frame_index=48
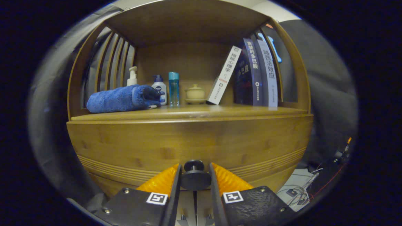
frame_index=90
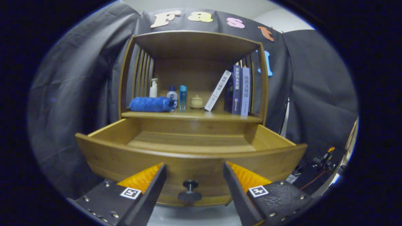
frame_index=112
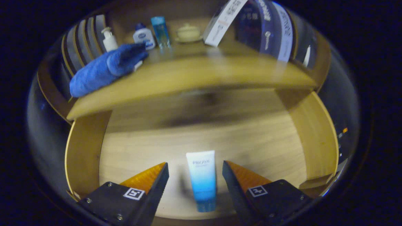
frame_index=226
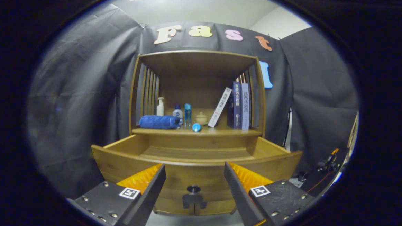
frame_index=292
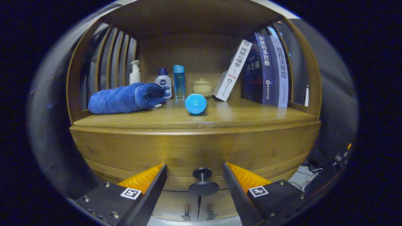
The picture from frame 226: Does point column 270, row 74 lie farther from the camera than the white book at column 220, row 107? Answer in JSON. {"result": true}
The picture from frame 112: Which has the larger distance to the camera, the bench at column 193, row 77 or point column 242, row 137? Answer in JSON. {"result": "point column 242, row 137"}
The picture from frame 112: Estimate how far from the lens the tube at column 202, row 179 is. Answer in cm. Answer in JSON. {"result_cm": 14.9}
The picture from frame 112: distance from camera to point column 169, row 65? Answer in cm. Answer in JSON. {"result_cm": 17.6}
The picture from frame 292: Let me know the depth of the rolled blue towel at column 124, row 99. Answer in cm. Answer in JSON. {"result_cm": 17.0}
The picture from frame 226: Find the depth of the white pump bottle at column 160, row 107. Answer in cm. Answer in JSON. {"result_cm": 63.5}
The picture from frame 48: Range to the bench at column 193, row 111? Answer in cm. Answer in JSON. {"result_cm": 15.0}
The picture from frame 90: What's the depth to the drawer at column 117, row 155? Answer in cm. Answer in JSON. {"result_cm": 13.1}
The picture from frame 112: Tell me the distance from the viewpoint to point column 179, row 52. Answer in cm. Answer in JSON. {"result_cm": 22.2}
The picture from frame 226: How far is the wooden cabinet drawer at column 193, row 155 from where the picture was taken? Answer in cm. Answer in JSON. {"result_cm": 44.2}
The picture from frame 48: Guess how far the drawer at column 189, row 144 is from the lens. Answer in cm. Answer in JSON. {"result_cm": 14.1}
